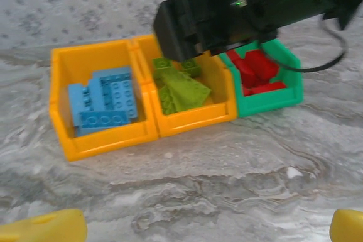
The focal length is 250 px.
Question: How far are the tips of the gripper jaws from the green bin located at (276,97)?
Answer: 32.8 cm

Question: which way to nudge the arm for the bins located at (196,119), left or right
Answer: left

